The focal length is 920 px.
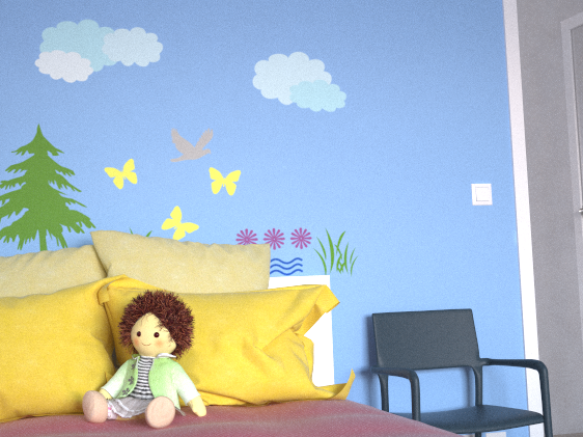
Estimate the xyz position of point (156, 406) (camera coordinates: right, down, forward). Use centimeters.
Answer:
(-31, 43, 208)

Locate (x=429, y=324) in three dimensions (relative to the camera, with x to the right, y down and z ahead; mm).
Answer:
(487, 372, 3246)

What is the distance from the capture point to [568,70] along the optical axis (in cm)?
465

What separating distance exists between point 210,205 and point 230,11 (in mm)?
684

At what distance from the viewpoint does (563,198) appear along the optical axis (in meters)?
5.04

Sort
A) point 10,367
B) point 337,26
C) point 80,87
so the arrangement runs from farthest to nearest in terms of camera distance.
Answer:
point 337,26 → point 80,87 → point 10,367

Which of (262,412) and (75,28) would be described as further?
(75,28)

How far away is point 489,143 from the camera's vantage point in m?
3.43

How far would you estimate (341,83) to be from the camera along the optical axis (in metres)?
3.29

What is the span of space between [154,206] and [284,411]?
1.05 metres

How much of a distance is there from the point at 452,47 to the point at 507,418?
1.37 meters

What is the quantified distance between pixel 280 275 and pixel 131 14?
1028mm

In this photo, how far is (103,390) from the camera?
2.25 m

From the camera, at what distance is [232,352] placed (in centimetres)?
236

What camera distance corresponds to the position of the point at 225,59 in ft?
10.4

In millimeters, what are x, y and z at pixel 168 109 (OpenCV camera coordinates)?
(-418, -370, 3112)

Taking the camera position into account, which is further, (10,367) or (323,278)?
(323,278)

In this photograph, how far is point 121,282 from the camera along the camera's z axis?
2502 millimetres

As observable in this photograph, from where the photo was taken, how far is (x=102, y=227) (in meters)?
3.02

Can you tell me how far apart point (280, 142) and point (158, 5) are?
2.07 feet

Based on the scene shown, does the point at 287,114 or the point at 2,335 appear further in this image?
the point at 287,114

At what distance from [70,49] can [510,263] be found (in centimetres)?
175

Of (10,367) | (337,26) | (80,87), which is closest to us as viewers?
(10,367)
